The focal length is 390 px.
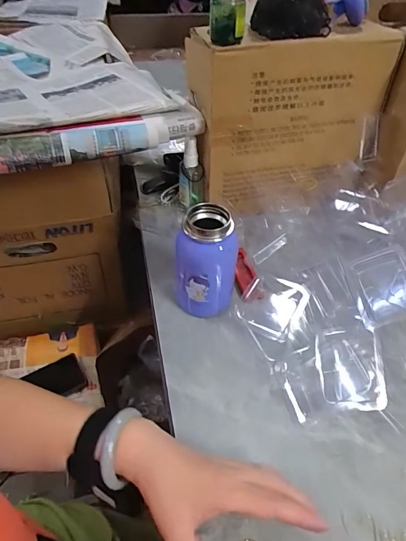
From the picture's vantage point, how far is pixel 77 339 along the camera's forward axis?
2.697ft

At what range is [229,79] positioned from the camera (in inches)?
19.89

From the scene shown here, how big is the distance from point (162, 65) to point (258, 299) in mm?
1174

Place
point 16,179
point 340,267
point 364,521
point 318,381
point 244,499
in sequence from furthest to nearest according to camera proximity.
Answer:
point 16,179 > point 340,267 > point 318,381 > point 364,521 > point 244,499

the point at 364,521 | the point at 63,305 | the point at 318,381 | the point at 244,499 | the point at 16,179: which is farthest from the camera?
the point at 63,305

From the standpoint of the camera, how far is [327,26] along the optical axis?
1.662 feet

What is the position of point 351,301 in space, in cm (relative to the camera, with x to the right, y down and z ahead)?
(19.5, 4.0, 50.6)

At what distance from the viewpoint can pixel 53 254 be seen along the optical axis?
28.56 inches

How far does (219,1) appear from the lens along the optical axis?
0.46 metres

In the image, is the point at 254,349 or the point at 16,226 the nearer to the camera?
the point at 254,349

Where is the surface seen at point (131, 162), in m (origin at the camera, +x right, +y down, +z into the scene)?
(-0.145, -0.219, 0.775)

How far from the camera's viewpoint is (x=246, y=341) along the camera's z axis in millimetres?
481

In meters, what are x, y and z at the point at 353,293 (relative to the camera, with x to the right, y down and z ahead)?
(0.198, 0.030, 0.506)

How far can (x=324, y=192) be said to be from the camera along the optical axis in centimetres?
63.8

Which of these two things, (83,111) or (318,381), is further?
(83,111)

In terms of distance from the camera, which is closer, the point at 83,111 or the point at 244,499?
the point at 244,499

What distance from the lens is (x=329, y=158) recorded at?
2.078 ft

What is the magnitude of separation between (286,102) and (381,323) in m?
0.33

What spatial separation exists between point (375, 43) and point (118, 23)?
1.20 meters

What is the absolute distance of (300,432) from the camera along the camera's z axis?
16.04 inches

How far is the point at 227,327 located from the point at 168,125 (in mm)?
299

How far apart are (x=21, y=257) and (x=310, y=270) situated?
1.729ft

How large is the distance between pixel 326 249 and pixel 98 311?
51.5 cm
